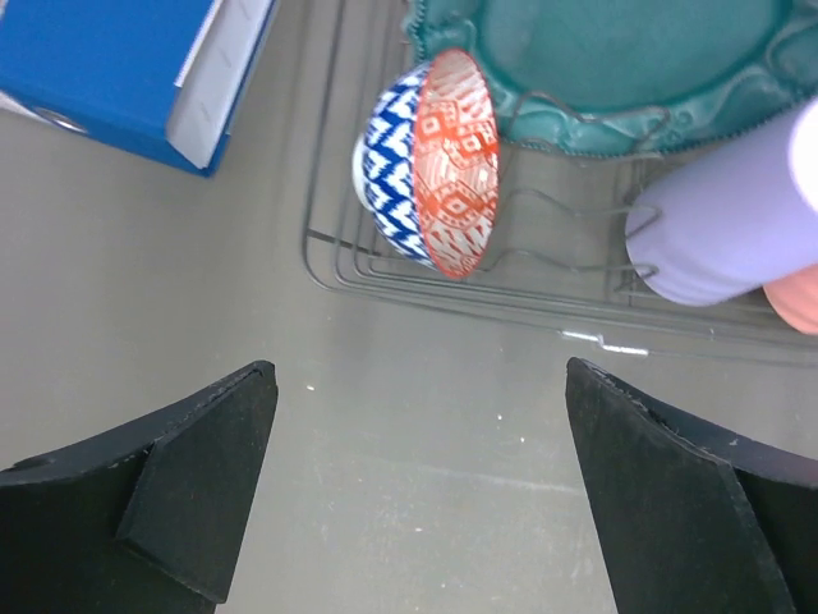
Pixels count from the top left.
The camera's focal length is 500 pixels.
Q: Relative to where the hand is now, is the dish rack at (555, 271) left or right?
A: right
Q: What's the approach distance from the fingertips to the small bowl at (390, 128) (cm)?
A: 12.8
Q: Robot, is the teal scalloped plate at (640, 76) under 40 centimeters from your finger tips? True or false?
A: true
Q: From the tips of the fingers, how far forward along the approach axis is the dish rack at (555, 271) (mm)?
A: 161
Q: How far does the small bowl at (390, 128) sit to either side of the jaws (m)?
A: left: 0.014
